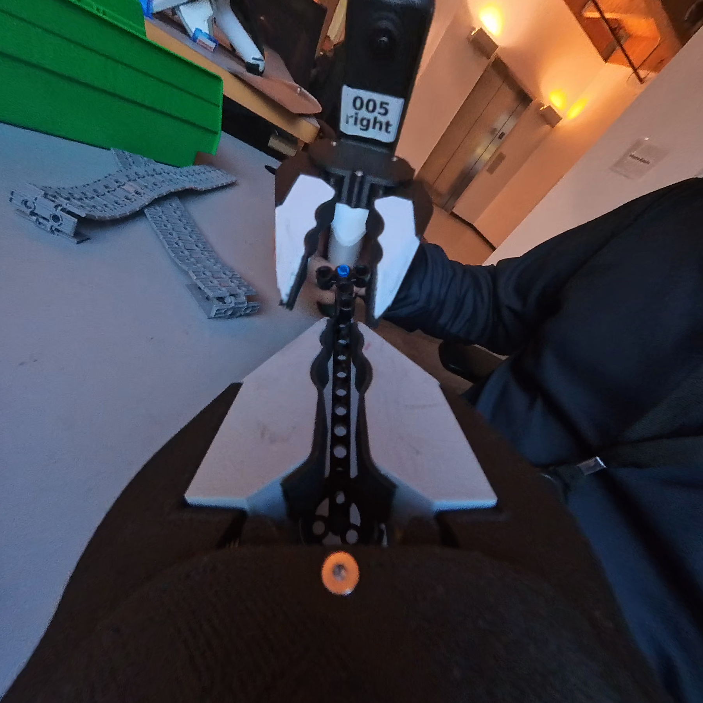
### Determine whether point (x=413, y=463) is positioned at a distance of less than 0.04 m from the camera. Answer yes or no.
No.

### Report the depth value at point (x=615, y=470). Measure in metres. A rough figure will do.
Approx. 0.24 m.

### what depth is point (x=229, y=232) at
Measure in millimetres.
Approx. 318 mm.

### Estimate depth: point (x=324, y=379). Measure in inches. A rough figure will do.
Approx. 4 in.

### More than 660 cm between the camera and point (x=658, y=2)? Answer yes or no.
No.

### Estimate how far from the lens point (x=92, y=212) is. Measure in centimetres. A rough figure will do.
Approx. 21 cm.

